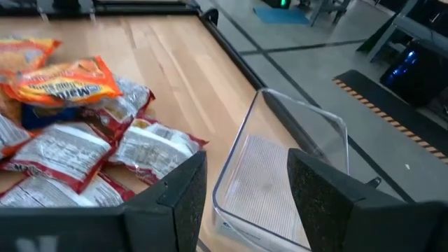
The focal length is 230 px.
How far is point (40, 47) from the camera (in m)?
0.44
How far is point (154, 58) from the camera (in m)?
0.55
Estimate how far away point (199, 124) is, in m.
0.44
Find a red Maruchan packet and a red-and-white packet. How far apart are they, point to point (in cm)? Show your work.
Red Maruchan packet: pixel (156, 147), depth ~ 33.7 cm
Red-and-white packet: pixel (110, 114), depth ~ 36.9 cm
Offset across the image ~ 9.8 cm
Depth offset = 36.9 - 33.7 = 3.2 cm
Distance = sqrt(offset across the image**2 + depth offset**2) = sqrt(9.8**2 + 3.2**2) = 10.3 cm
